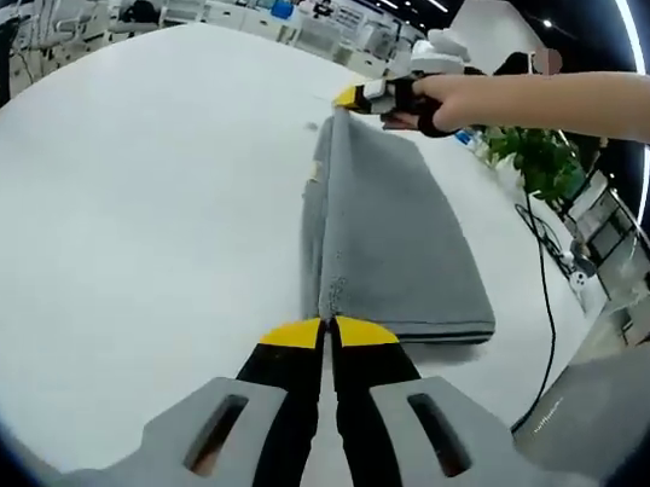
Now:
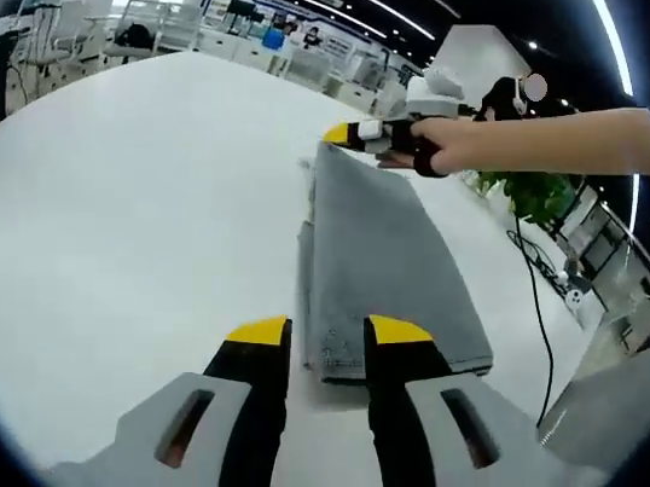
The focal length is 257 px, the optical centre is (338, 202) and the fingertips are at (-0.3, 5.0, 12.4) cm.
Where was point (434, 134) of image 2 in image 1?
[434, 90]
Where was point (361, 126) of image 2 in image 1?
[366, 86]
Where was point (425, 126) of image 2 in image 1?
[427, 83]
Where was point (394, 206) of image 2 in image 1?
[402, 169]
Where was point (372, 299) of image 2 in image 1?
[378, 262]
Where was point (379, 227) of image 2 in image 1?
[386, 189]
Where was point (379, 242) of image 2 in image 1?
[386, 202]
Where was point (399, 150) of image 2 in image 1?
[403, 110]
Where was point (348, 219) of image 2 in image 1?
[354, 179]
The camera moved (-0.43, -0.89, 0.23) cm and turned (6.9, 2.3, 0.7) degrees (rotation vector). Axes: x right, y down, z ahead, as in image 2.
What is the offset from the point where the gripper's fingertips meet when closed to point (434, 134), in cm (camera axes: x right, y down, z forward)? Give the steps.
Same point in image 1: (434, 90)
Lens distortion: too large to triangulate
Estimated depth ≈ 27.0 cm
Right of the camera ≈ 10.8 cm
Down from the camera ≈ -7.7 cm
From the fingertips = (right, down, depth) - fingertips = (10.8, -7.7, 27.0) - (-0.3, 5.0, 12.4) = (11.1, -12.7, 14.6) cm
If I closed now, would that point be between the fingertips? no
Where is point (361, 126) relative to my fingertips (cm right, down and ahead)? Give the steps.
Same point in image 1: (366, 86)
Lens distortion: small
Without the rotation = (366, 86) rotated by (-6.9, -2.3, -0.7) degrees = (353, 122)
Shift in x = 353 - 361 = -8 px, too small to triangulate
Estimated depth ≈ 32.1 cm
Right of the camera ≈ 3.0 cm
Down from the camera ≈ -9.8 cm
From the fingertips = (right, down, depth) - fingertips = (3.0, -9.8, 32.1) - (-0.3, 5.0, 12.4) = (3.3, -14.8, 19.7) cm
If I closed now, would that point be between the fingertips? no
